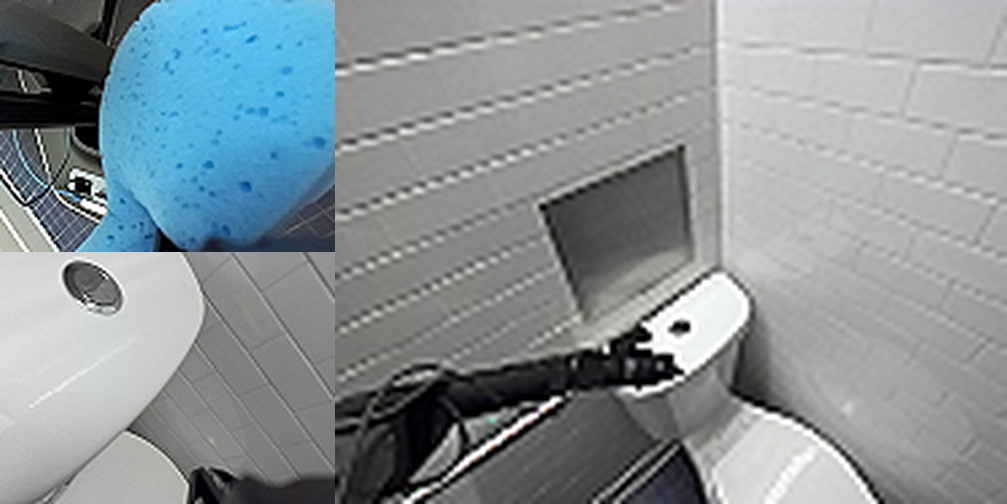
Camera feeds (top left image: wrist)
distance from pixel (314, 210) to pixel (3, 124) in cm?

62.4

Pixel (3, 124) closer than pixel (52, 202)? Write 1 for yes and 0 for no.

1

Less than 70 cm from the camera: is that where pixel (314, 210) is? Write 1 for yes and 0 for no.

1

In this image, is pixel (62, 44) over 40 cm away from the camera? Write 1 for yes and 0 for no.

0

